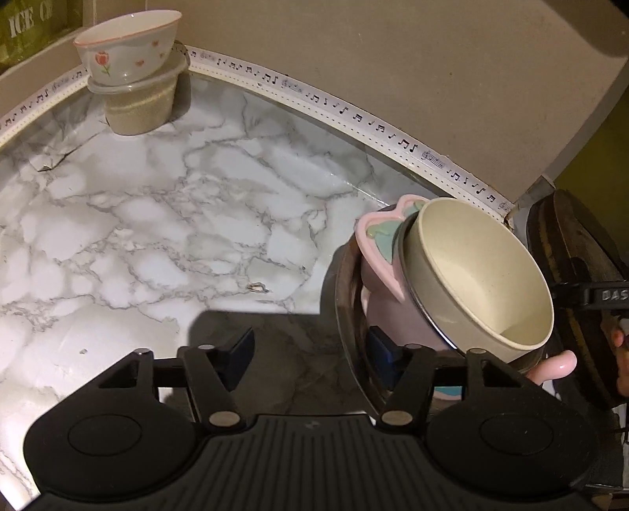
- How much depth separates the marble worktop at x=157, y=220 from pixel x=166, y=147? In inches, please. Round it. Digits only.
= 2
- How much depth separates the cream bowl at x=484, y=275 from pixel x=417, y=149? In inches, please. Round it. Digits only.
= 3
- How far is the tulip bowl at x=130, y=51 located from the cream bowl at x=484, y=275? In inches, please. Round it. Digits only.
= 13
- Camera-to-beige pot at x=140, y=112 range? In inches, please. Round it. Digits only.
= 9
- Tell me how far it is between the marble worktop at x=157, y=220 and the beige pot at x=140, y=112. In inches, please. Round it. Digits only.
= 5
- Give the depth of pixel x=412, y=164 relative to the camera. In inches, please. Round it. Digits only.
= 10
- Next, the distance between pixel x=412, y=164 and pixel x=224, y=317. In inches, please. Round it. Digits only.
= 8
